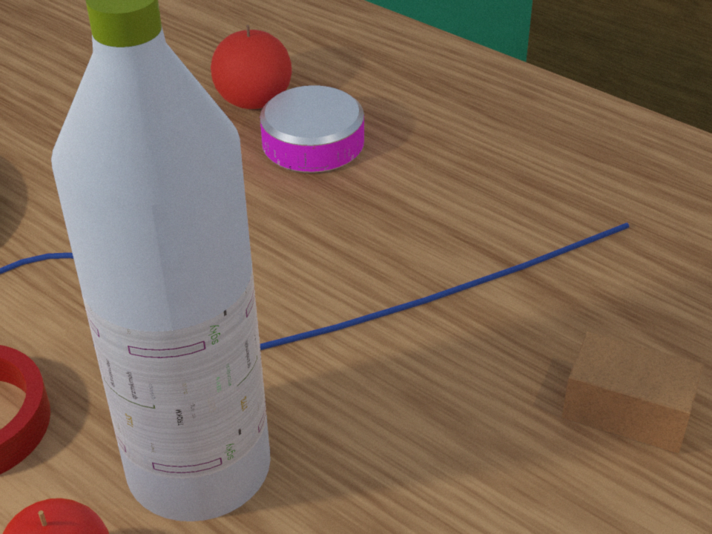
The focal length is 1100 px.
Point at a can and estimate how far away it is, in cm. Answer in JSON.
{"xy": [312, 129], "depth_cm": 87.8}
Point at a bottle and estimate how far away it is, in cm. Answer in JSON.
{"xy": [165, 268], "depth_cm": 51.1}
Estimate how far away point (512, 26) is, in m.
2.784
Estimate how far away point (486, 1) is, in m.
2.882
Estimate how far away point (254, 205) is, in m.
0.861
